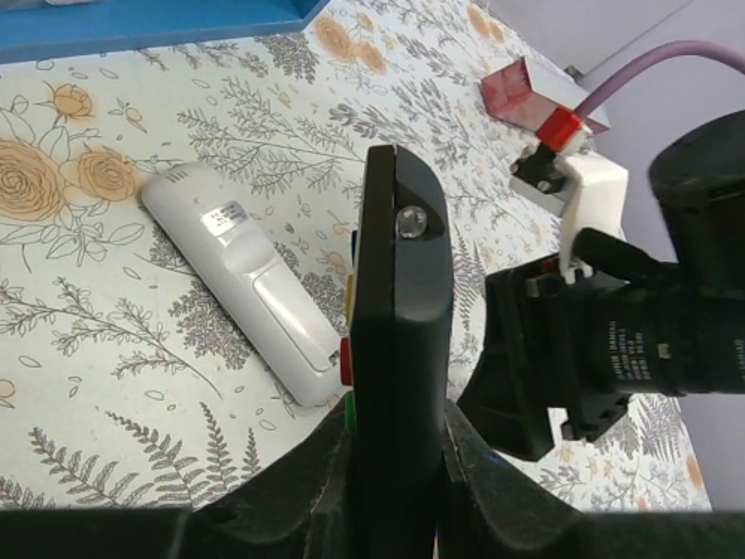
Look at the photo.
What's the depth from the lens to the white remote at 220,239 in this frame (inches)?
~11.5 in
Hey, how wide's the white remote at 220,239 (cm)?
~4.0 cm
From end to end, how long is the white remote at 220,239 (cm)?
~13.9 cm
